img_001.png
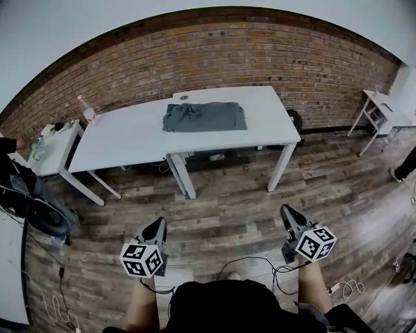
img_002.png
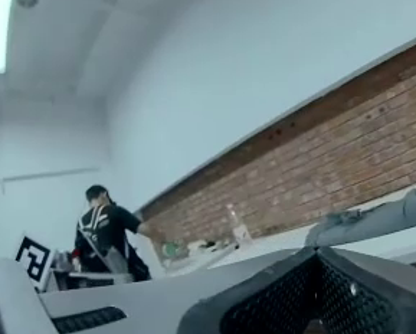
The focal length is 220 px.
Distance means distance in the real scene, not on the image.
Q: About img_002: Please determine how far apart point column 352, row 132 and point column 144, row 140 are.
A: Approximately 2.04 m.
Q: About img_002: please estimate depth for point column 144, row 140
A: Approximately 2.44 m.
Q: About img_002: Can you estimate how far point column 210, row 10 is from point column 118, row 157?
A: Approximately 2.19 m.
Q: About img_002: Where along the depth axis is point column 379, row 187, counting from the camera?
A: Approximately 0.90 m.
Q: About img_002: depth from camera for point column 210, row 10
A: Approximately 1.53 m.
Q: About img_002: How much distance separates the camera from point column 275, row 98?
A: Approximately 1.19 m.
